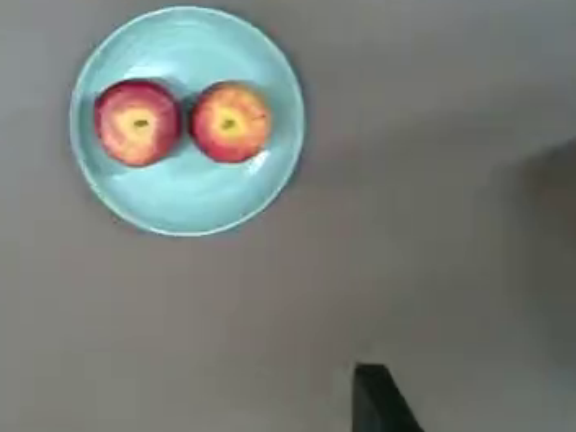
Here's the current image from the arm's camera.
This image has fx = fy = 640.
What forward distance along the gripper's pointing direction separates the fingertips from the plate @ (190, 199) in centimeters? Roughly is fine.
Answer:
Something like 42 cm.
